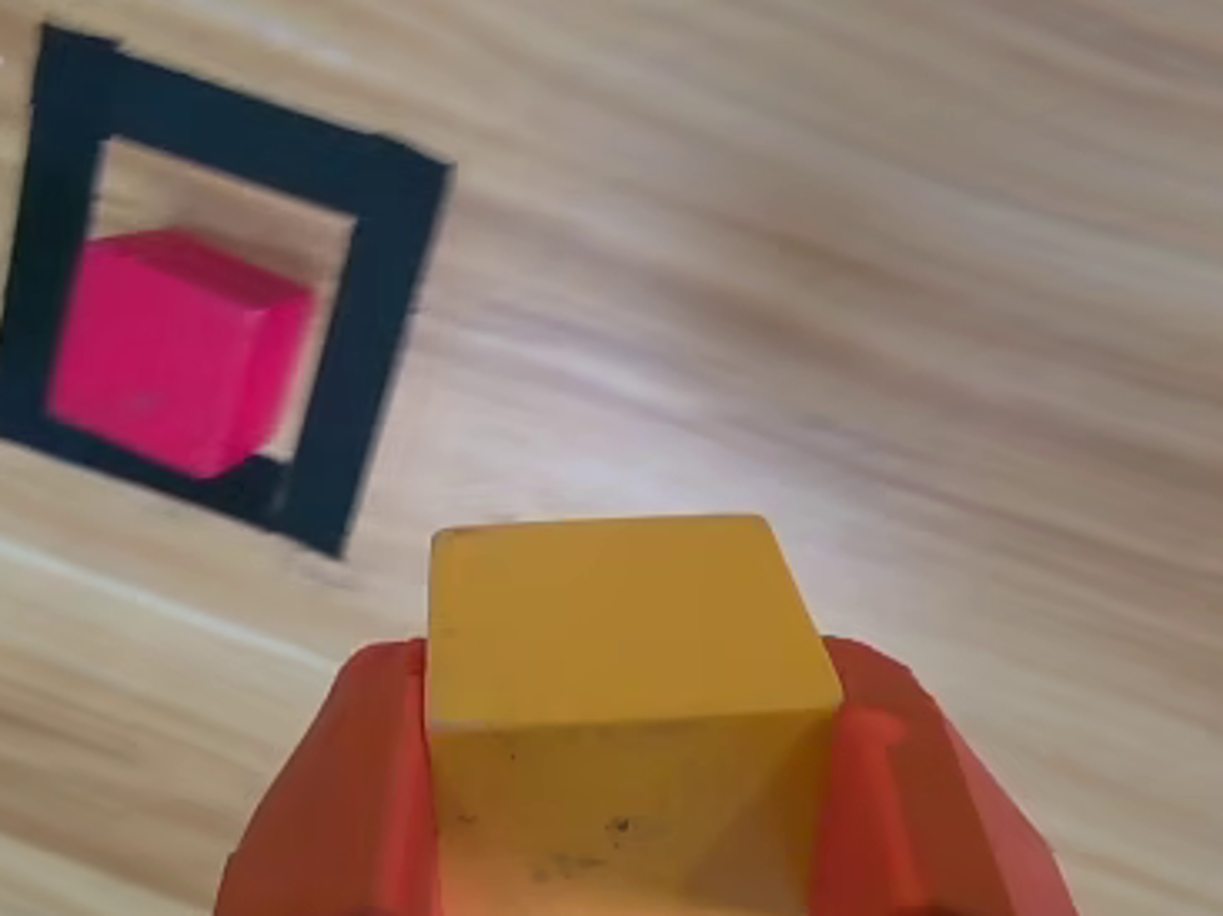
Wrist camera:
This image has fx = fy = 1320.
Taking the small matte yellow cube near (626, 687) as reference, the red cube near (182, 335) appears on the left side in the photo.
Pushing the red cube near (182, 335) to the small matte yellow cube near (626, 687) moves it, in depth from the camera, closer
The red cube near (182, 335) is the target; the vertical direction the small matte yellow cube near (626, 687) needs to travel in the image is up.
